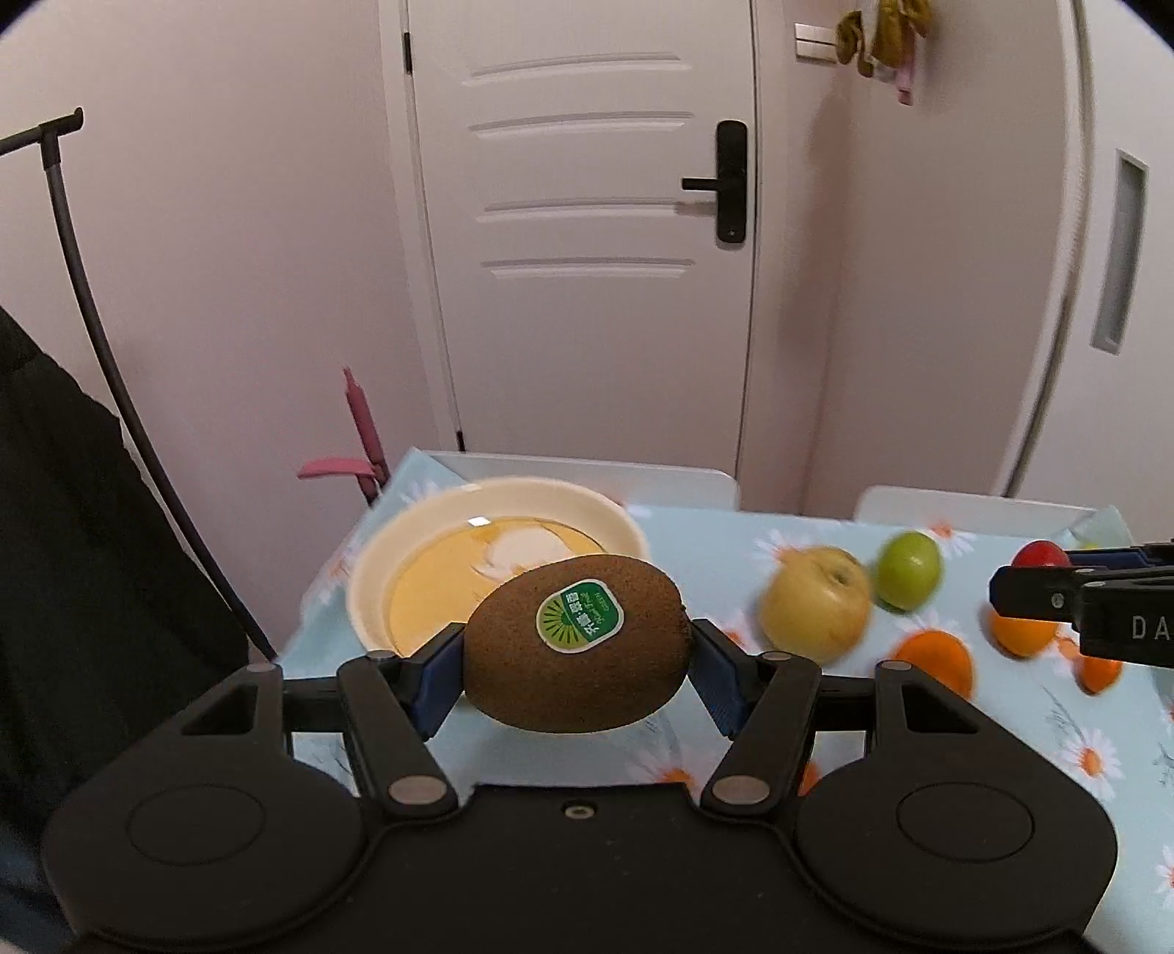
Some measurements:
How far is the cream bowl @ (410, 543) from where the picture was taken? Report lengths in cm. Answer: The depth is 39.7 cm.
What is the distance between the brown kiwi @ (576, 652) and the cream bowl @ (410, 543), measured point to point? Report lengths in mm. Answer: About 301 mm, straight-line.
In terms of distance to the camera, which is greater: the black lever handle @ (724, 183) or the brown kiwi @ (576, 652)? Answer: My answer is the black lever handle.
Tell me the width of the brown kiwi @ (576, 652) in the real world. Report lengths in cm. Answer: Looks like 5.7 cm.
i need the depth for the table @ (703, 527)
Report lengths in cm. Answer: I'd estimate 41.8 cm.
